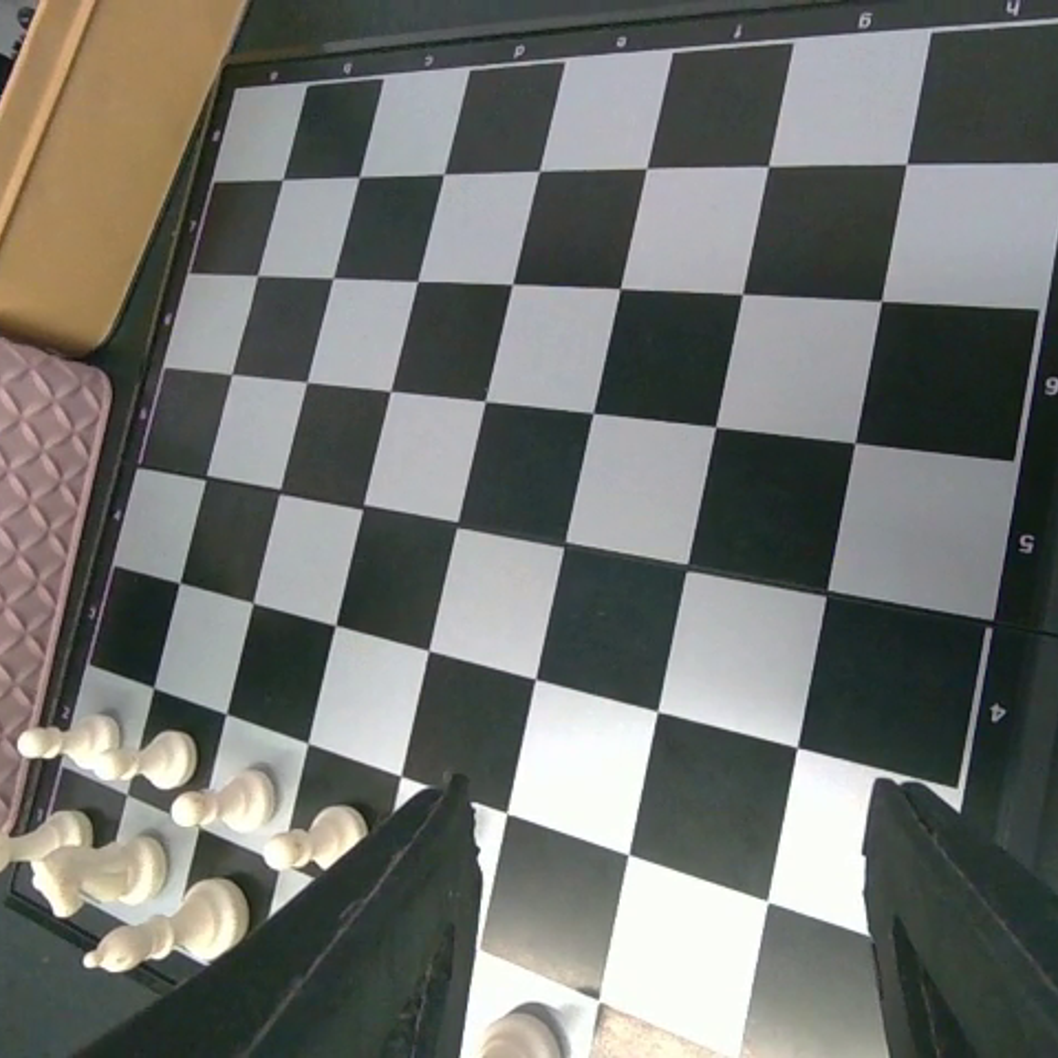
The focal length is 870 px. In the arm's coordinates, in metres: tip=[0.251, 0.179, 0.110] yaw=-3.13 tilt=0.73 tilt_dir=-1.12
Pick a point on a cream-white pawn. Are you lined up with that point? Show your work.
Cream-white pawn: at (206, 926)
Going straight down, the gripper lands at: (823, 774)
Gap right in the image ≈ -0.155 m
Gap up in the image ≈ -0.041 m
Image right, in the arm's axes = (cos(yaw), sin(yaw)) = (cos(-3.13), sin(-3.13)) = (-1.000, -0.012)
Image up, in the arm's axes = (-sin(yaw), cos(yaw)) = (0.012, -1.000)
Move = gap right × image right + gap up × image up = -0.155 × (-1.000, -0.012) + (-0.041) × (0.012, -1.000) = (0.155, 0.043) m
Target = tip + move = (0.251, 0.179) + (0.155, 0.043) = (0.406, 0.222) m
Distance to move = √(0.155² + 0.043²) = 0.161 m
Lined up (within 0.02 m)? 0.161 ≥ 0.02, so no
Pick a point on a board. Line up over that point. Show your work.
Board: at (613, 441)
Going straight down, the gripper lands at: (823, 774)
Gap right in the image ≈ -0.046 m
Gap up in the image ≈ 0.075 m
Image right, in the arm's axes = (cos(yaw), sin(yaw)) = (cos(-3.13), sin(-3.13)) = (-1.000, -0.012)
Image up, in the arm's axes = (-sin(yaw), cos(yaw)) = (0.012, -1.000)
Move = gap right × image right + gap up × image up = -0.046 × (-1.000, -0.012) + 0.075 × (0.012, -1.000) = (0.047, -0.074) m
Target = tip + move = (0.251, 0.179) + (0.047, -0.074) = (0.298, 0.105) m
Distance to move = √(0.047² + (-0.074)²) = 0.088 m
Lined up to begin with (within 0.02 m)? 0.088 ≥ 0.02, so no
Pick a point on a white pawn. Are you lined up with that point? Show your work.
White pawn: at (245, 803)
Going straight down, the gripper lands at: (823, 774)
Gap right in the image ≈ -0.147 m
Gap up in the image ≈ -0.011 m
Image right, in the arm's axes = (cos(yaw), sin(yaw)) = (cos(-3.13), sin(-3.13)) = (-1.000, -0.012)
Image up, in the arm's axes = (-sin(yaw), cos(yaw)) = (0.012, -1.000)
Move = gap right × image right + gap up × image up = -0.147 × (-1.000, -0.012) + (-0.011) × (0.012, -1.000) = (0.147, 0.013) m
Target = tip + move = (0.251, 0.179) + (0.147, 0.013) = (0.398, 0.192) m
Distance to move = √(0.147² + 0.013²) = 0.148 m
Lined up (within 0.02 m)? 0.148 ≥ 0.02, so no
